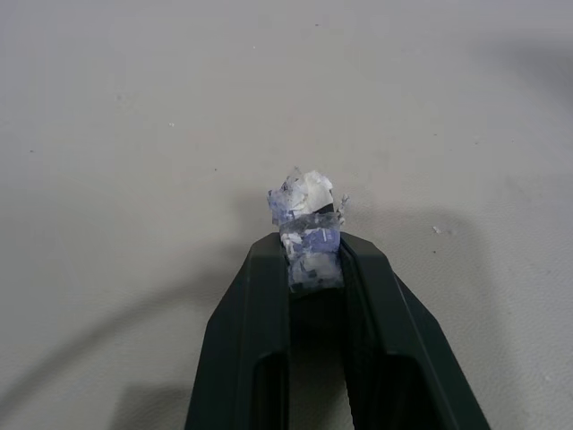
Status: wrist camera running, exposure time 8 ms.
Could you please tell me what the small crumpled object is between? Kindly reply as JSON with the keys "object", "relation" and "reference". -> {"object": "small crumpled object", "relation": "between", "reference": "gripper fingers"}
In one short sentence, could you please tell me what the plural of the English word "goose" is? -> The plural of "goose" is "geese".
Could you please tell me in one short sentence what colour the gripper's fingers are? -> The gripper's fingers are black.
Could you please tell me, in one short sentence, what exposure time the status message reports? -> The reported exposure time is 8 ms.
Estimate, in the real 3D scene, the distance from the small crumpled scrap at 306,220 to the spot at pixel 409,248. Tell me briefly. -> It comes to 4.0 cm.
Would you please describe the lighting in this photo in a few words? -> Dim, with soft shadows
